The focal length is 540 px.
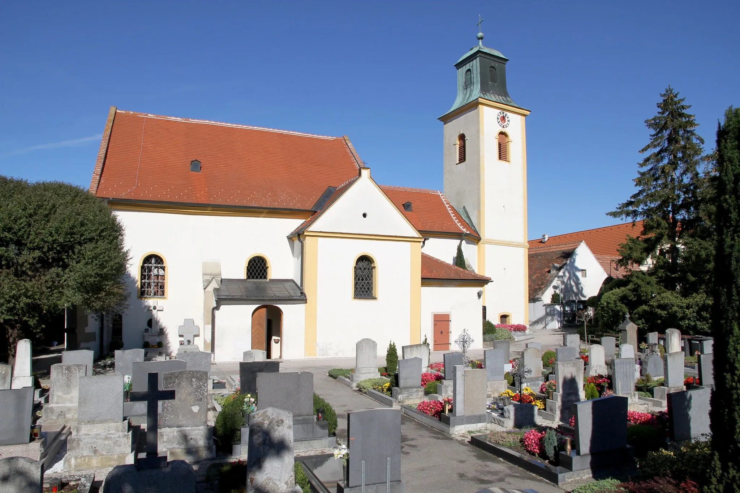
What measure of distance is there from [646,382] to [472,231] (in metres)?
17.4

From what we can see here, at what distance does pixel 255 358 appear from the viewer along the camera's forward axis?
14617 millimetres

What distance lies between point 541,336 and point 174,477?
1196 inches

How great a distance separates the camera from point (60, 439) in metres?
10.4

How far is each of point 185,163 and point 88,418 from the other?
17360 mm

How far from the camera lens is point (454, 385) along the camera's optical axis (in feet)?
36.5

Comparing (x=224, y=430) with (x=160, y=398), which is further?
(x=224, y=430)

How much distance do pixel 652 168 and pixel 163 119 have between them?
973 inches

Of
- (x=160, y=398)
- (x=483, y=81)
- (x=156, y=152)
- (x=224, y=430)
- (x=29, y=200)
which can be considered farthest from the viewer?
(x=483, y=81)

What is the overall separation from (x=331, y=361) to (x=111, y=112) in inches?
595

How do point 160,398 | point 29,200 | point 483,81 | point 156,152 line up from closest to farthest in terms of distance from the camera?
point 160,398, point 29,200, point 156,152, point 483,81

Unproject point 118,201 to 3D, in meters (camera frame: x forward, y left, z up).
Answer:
(21.83, 10.13, 1.81)

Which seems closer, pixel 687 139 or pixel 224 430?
pixel 224 430

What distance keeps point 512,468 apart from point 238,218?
17718 millimetres

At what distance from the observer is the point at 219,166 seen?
24.9 meters

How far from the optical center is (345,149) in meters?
29.0

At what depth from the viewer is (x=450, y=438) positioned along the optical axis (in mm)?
10641

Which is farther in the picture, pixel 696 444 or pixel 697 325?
pixel 697 325

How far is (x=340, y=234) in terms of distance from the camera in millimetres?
23234

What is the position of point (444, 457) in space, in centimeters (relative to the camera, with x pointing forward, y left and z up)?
(942, -130, -367)

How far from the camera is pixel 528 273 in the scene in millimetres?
34406

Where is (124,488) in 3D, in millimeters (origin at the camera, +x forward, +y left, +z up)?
(5000, 2259, -2233)

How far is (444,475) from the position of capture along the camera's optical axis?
8539 millimetres
